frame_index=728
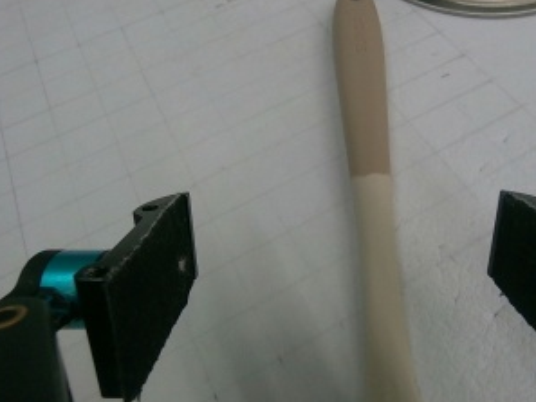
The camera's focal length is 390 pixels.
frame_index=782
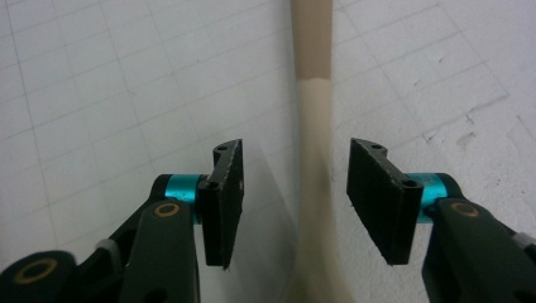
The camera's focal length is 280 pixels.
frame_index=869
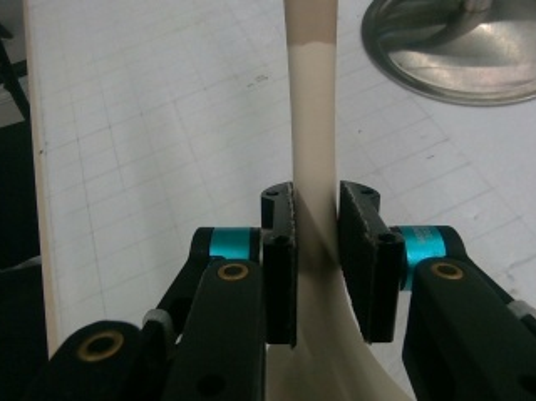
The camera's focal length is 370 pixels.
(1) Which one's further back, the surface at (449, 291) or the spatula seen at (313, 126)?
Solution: the spatula seen at (313, 126)
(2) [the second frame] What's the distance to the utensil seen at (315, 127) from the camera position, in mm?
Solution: 126mm
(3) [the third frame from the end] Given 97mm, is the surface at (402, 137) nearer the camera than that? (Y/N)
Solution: N
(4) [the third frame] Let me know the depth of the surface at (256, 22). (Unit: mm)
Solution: 292mm
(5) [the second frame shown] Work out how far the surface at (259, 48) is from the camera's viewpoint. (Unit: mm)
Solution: 139mm
